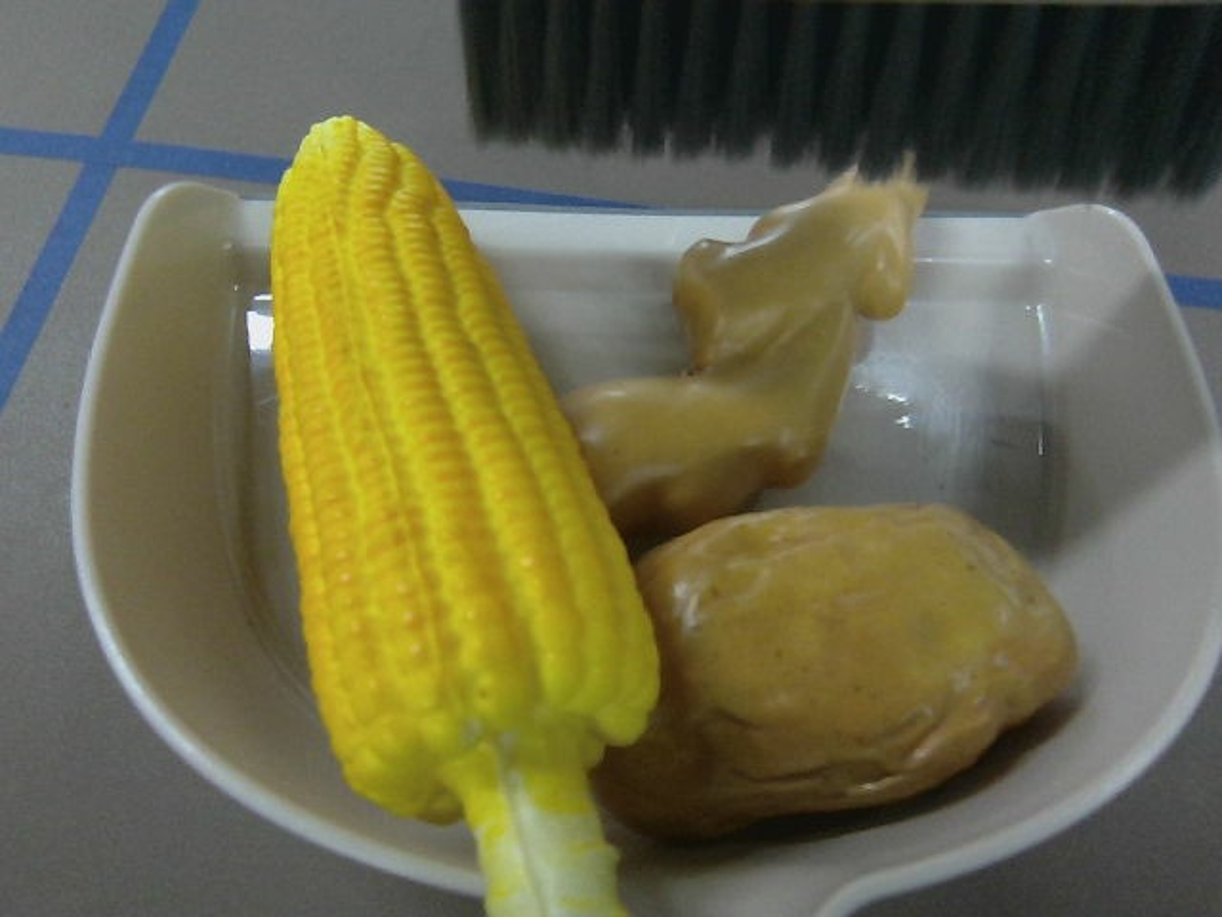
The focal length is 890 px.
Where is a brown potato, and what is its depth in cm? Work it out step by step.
Pixel: (850, 650)
Edges: (795, 509), (853, 807)
Size in the image = sqrt((853 - 795)^2 + (807 - 509)^2) = 304 px
Actual size ≈ 5.1 cm
Depth = focal length * actual size / size in the image = 890 * 5.1 / 304 = 14.9 cm
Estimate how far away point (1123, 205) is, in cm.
26.2
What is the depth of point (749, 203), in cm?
26.2
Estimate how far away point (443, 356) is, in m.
0.145
